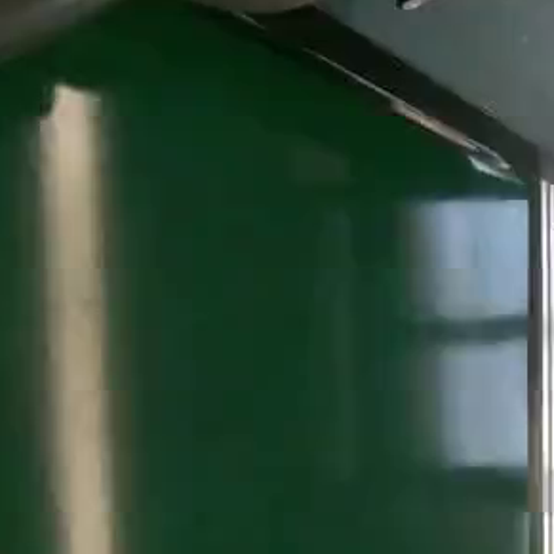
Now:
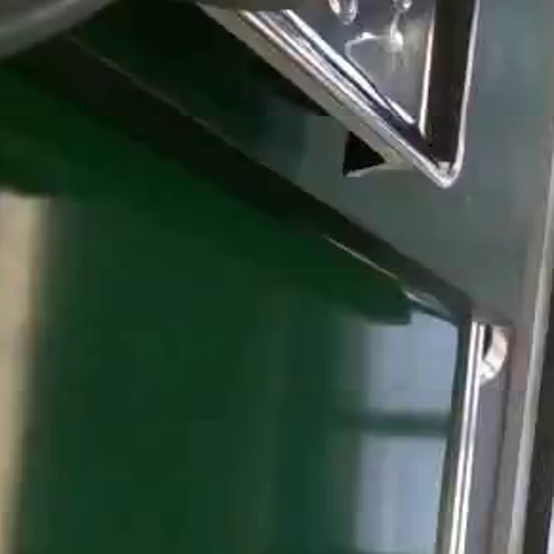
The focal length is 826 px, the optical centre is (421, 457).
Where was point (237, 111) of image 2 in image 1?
out of view
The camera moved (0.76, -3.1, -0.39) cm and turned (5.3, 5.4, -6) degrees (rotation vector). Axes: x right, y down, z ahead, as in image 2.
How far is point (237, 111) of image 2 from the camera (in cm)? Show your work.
In image 1: out of view, so can't triangulate
Depth ≈ 37.4 cm
